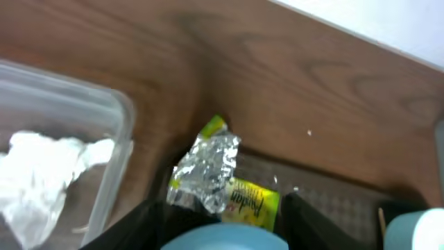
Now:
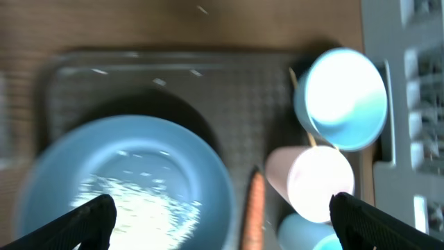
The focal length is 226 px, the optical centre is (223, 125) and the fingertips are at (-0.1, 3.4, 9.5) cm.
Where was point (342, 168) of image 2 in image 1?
out of view
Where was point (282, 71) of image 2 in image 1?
[370, 207]
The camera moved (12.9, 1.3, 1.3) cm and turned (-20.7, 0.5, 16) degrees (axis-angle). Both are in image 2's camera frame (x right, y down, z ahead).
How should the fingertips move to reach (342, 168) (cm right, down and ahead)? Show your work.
Same point in image 1: out of view, so can't triangulate
Estimated depth ≈ 23.7 cm
Right of the camera = (x − centre x) × depth ÷ focal length = (342 − 223) × 23.7 ÷ 226 = 12.5 cm
Down from the camera = (y − centre y) × depth ÷ focal length = (168 − 125) × 23.7 ÷ 226 = 4.5 cm
Offset = (right, down, depth) − fingertips = (12.5, 4.5, 23.7) − (-0.1, 3.4, 9.5) = (12.6, 1.1, 14.2) cm
Would closing now pinch that exact spot? no
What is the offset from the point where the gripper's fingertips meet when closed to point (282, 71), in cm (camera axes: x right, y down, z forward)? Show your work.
Same point in image 1: (370, 207)
Lens distortion: small
Corrected for the turn = (370, 207) rotated by (20.7, -0.5, -16) degrees = (368, 82)
Disparity in x = 368 − 282 = 86 px
Pixels from centre = 368 − 223 = 145 px
Depth = (focal length × move right − pixels from centre × move ahead) ÷ disparity = (226 × 12.9 − 145 × 1.3) ÷ 86 = (2915.4 − 188.5) ÷ 86 = 2726.9 ÷ 86 = 31.7 cm
Right of the camera = (x − centre x) × depth ÷ focal length = (282 − 223) × 31.7 ÷ 226 = 8.3 cm
Down from the camera = (y − centre y) × depth ÷ focal length = (71 − 125) × 31.7 ÷ 226 = -7.6 cm
Offset = (right, down, depth) − fingertips = (8.3, -7.6, 31.7) − (-0.1, 3.4, 9.5) = (8.4, -11.0, 22.2) cm
Would closing now pinch that exact spot? no
